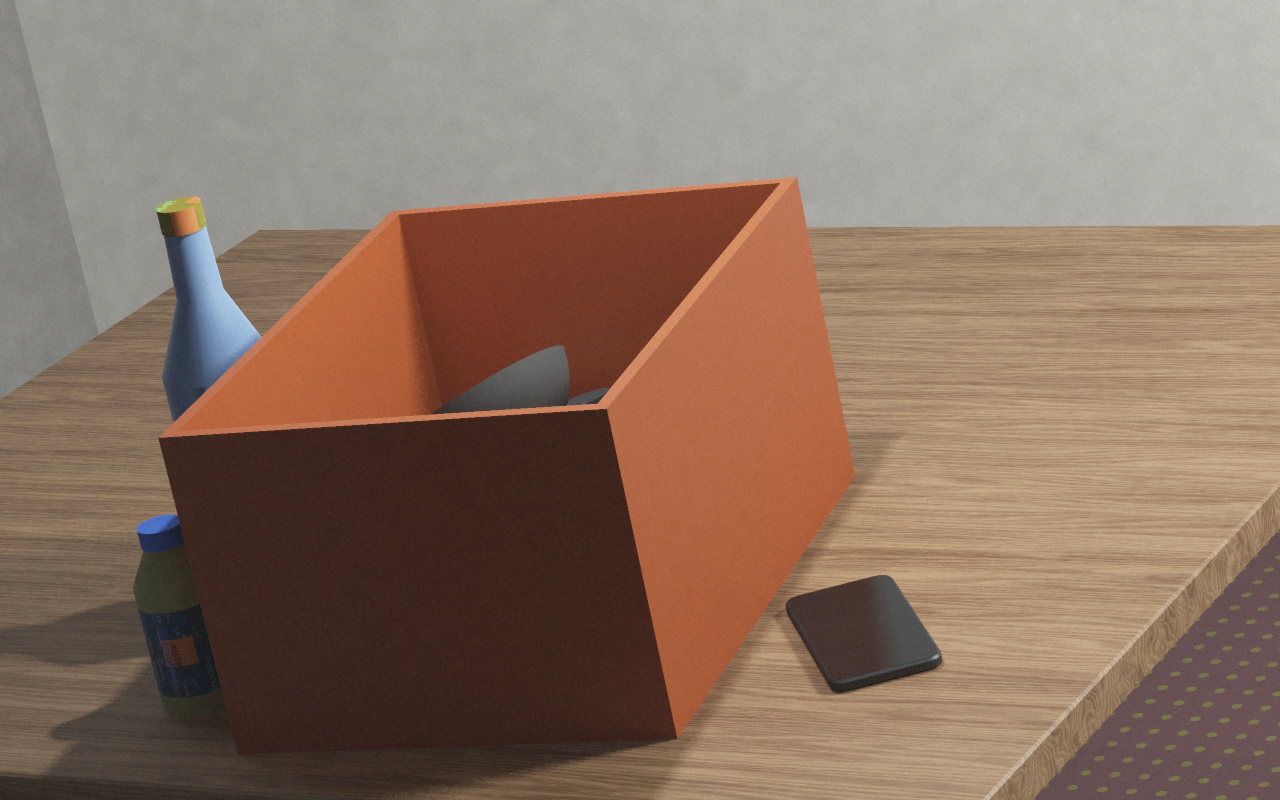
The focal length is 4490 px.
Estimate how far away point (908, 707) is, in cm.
272.8
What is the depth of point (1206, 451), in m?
3.015
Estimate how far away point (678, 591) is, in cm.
276.9
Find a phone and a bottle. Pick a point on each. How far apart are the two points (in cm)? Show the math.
Phone: at (863, 633), depth ≈ 282.4 cm
Bottle: at (175, 622), depth ≈ 290.6 cm
Offset across the image ≈ 44.1 cm
Depth offset = 290.6 - 282.4 = 8.2 cm
Distance = sqrt(offset across the image^2 + depth offset^2) = sqrt(44.1^2 + 8.2^2) = 44.9 cm
